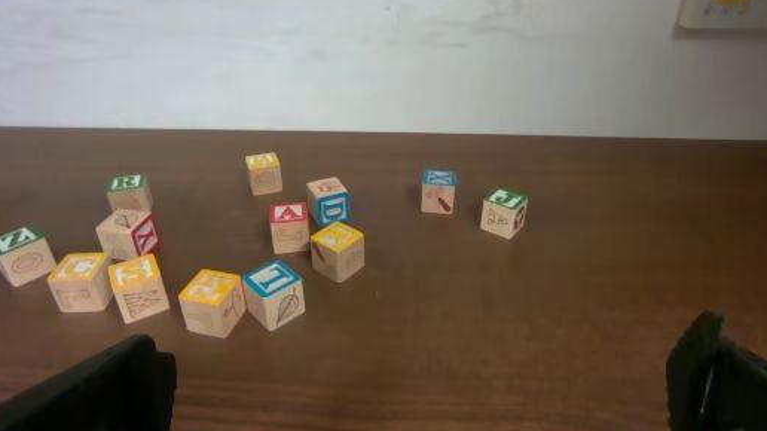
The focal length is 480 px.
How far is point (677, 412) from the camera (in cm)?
9.1
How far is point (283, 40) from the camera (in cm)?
58.1
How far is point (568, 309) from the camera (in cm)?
35.2
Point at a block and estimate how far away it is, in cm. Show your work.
Position in the image: (211, 296)
Endpoints: (180, 296), (246, 309)
Apparent size = sqrt((246 - 180)^2 + (309 - 296)^2) = 67 px
True size: about 4.4 cm
Distance from the camera = focal length * true size / apparent size = 480 * 4.4 / 67 = 31.5 cm
